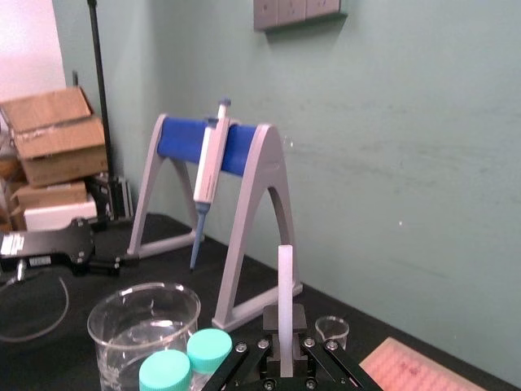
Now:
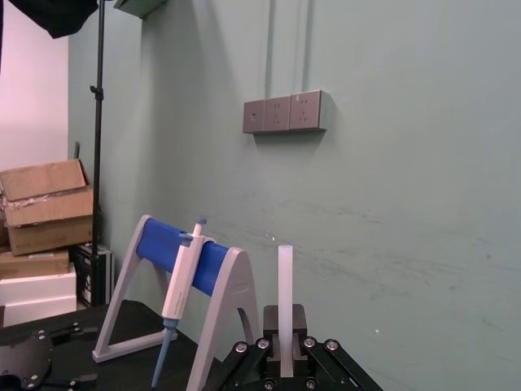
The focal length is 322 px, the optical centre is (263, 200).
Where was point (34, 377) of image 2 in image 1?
[81, 254]
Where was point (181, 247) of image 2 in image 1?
[207, 129]
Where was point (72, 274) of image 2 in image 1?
[92, 203]
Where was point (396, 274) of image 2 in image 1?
[422, 164]
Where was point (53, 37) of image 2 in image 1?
out of view
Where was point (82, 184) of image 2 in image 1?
[87, 113]
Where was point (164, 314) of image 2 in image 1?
[195, 202]
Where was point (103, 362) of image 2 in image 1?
[138, 259]
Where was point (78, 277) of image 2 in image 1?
[97, 206]
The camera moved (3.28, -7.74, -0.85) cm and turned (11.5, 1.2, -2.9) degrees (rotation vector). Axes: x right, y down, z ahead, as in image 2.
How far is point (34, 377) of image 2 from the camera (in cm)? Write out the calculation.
Match in image 1: (81, 254)
Lens distortion: small
Corrected for the turn = (81, 254) rotated by (-11.5, -1.2, 2.9) degrees = (57, 314)
Disparity in y = 314 - 377 = -63 px
Pixels from centre = 314 - 200 = 114 px
Depth = (focal length * move down - pixels from centre * move ahead) / disparity = (322 * (-7.74) - 114 * (-0.85)) / (-63) = (-2492.28 - (-96.9)) / (-63) = -2395.38 / (-63) = 38.0 cm
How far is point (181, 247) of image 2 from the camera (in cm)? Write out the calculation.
Match in image 1: (207, 129)
Lens distortion: small
Corrected for the turn = (207, 129) rotated by (-11.5, -1.2, 2.9) degrees = (203, 192)
Disparity in y = 192 - 247 = -55 px
Pixels from centre = 192 - 200 = -8 px
Depth = (focal length * move down - pixels from centre * move ahead) / disparity = (322 * (-7.74) - (-8) * (-0.85)) / (-55) = (-2492.28 - 6.8) / (-55) = -2499.08 / (-55) = 45.4 cm
